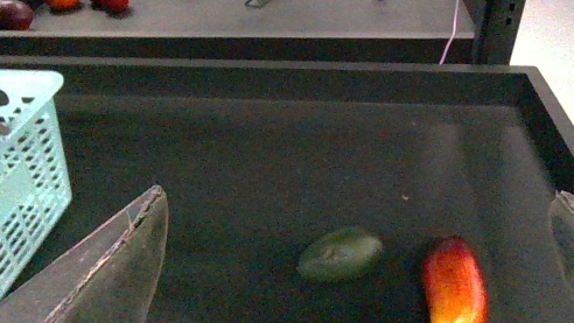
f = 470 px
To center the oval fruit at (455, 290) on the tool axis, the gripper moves 12.6 centimeters right and 32.2 centimeters down.
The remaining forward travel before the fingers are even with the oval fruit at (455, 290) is 22.8 centimeters.
